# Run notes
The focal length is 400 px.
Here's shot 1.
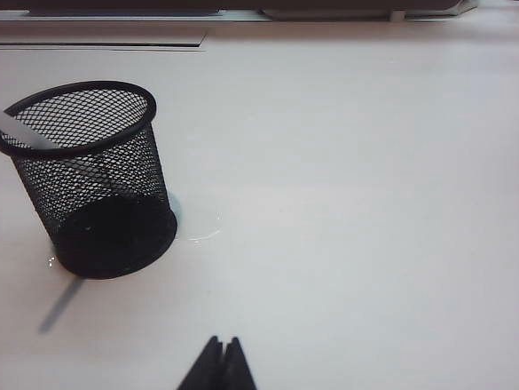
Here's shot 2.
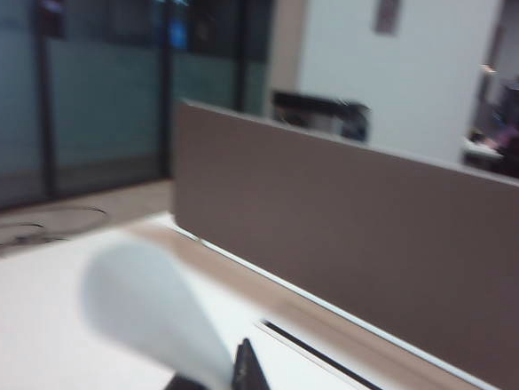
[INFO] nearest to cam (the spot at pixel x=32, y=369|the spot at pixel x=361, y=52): the spot at pixel x=32, y=369
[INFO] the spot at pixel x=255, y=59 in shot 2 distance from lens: 3.968 metres
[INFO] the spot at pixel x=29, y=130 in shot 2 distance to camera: 2.645 metres
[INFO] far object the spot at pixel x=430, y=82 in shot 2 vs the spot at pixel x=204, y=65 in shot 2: the spot at pixel x=204, y=65 in shot 2
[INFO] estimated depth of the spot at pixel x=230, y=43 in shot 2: 3.754 metres
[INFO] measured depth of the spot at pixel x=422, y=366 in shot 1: 0.213 metres
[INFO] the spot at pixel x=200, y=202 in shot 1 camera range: 0.324 metres
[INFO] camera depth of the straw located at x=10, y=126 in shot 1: 0.211 metres
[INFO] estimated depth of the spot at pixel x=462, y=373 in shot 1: 0.210 metres
